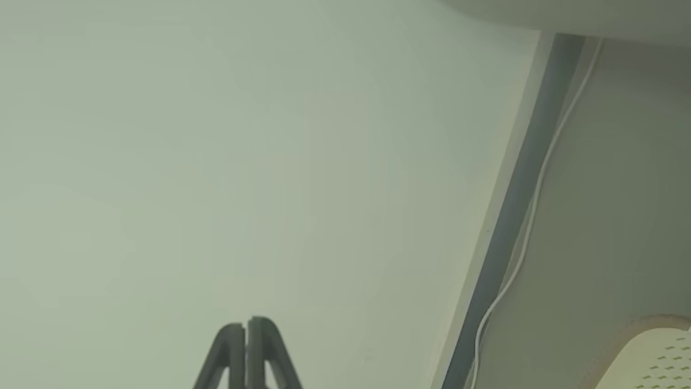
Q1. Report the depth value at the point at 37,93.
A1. 58.9 centimeters.

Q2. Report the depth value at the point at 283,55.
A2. 68.8 centimeters.

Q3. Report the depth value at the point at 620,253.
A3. 67.3 centimeters.

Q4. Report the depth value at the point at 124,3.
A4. 60.3 centimeters.

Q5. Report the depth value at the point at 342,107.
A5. 73.5 centimeters.

